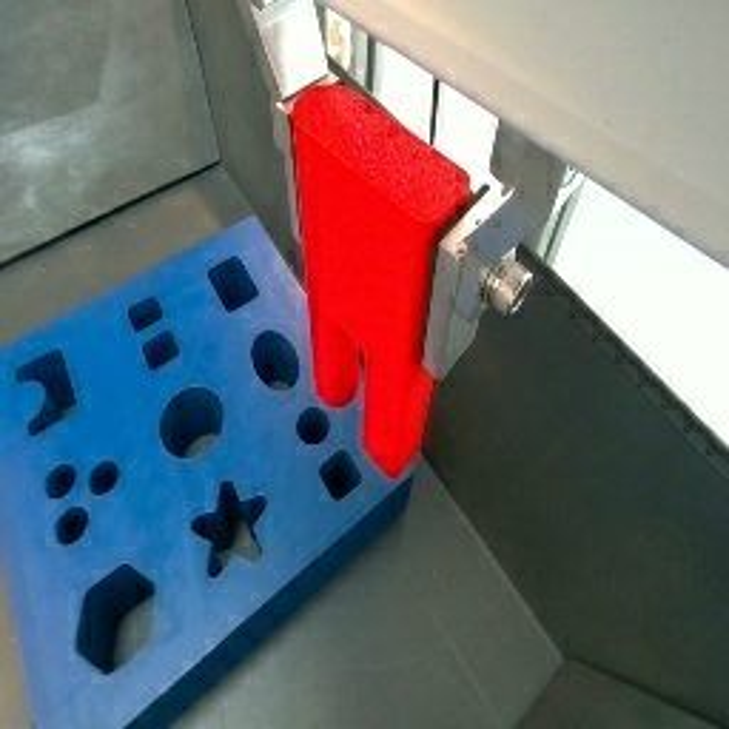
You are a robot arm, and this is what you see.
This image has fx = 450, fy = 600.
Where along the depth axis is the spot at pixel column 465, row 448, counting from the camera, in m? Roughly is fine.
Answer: 0.32 meters
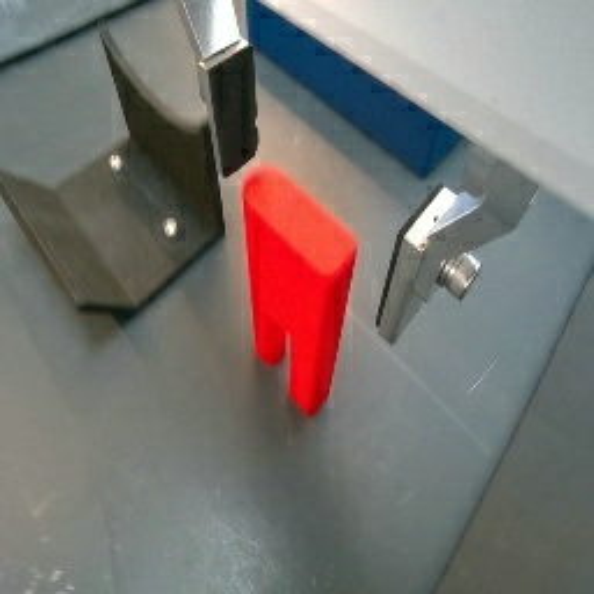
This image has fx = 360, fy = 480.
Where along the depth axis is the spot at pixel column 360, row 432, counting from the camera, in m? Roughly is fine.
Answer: 0.21 meters
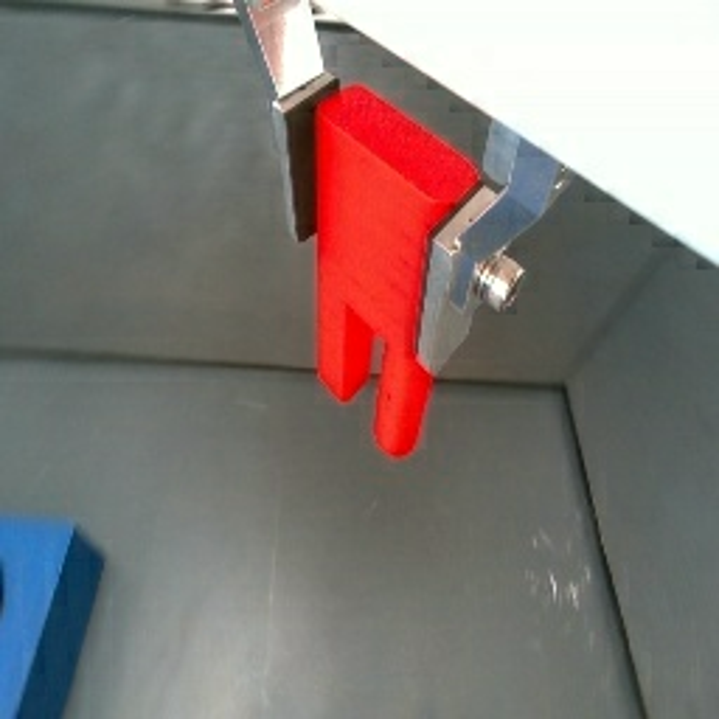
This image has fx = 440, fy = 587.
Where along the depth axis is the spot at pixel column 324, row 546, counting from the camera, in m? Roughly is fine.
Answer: 0.33 meters
